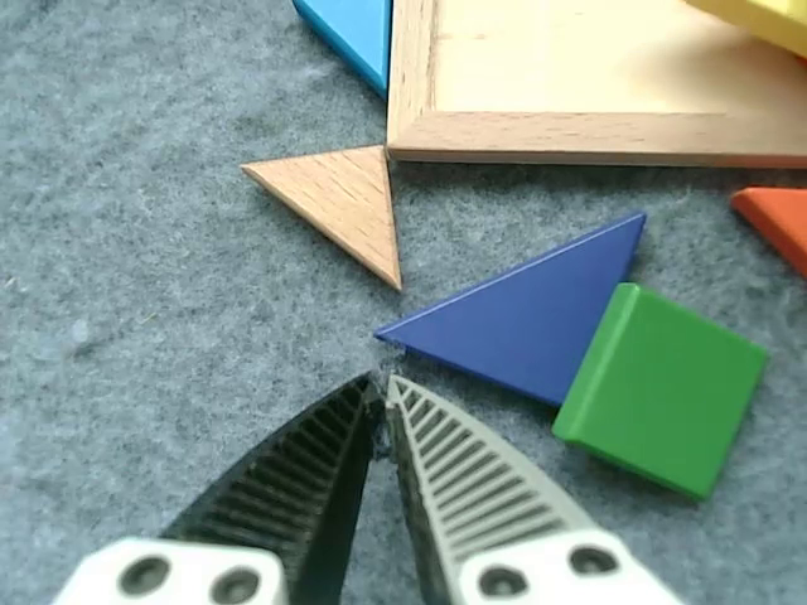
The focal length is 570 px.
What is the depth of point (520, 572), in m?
0.071
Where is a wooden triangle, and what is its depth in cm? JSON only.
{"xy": [774, 211], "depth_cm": 12.3}
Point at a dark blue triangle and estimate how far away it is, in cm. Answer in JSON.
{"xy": [520, 330], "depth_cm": 12.6}
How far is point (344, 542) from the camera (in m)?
0.102
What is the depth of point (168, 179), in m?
0.145
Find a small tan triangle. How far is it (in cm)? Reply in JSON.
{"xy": [337, 189], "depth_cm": 13.3}
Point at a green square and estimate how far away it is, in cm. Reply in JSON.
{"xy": [662, 390], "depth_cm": 11.8}
